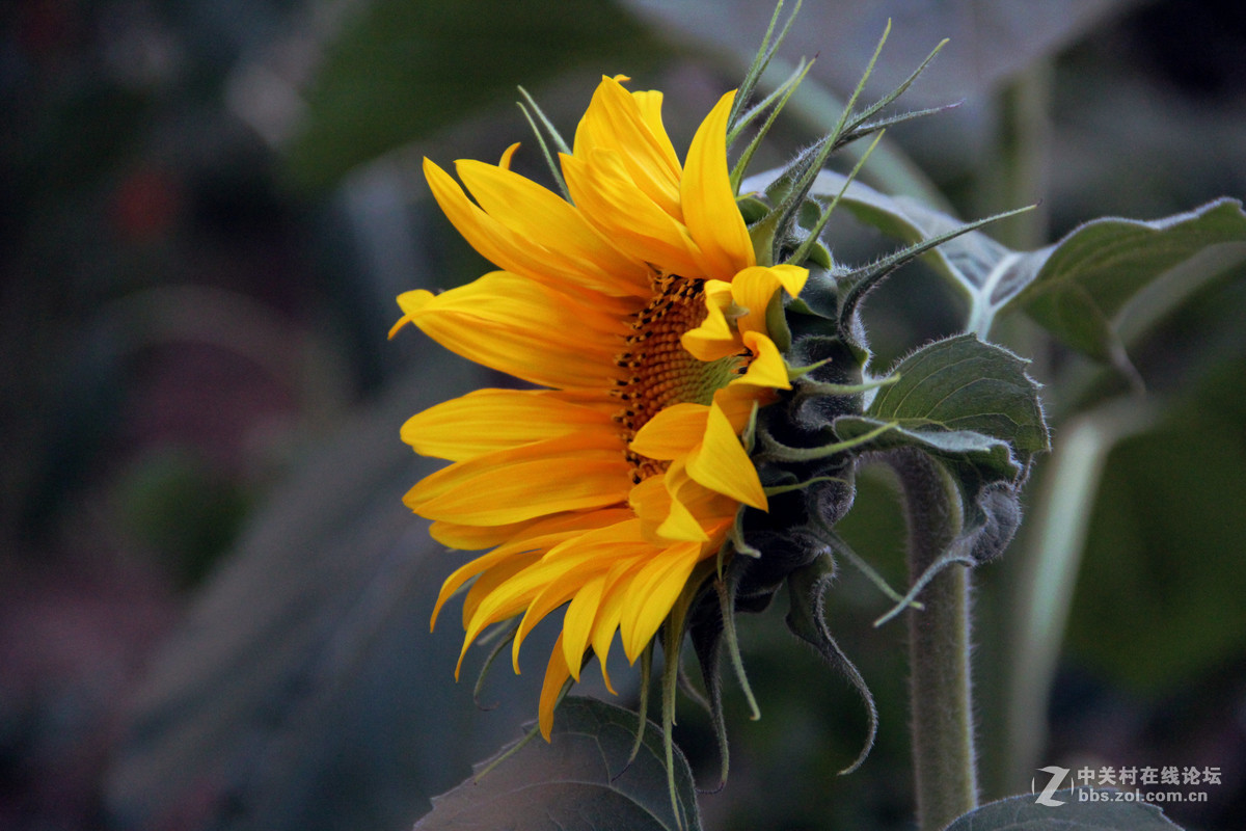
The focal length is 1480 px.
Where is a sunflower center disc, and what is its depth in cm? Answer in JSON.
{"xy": [666, 364], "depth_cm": 43.5}
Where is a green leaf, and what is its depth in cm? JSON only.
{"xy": [965, 430], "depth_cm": 36.2}
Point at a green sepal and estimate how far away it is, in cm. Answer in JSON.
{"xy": [822, 639], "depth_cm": 36.6}
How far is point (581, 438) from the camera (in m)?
0.43
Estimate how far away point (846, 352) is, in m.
0.37
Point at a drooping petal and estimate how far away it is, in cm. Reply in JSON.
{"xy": [518, 329], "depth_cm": 43.0}
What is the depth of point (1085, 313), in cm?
47.9
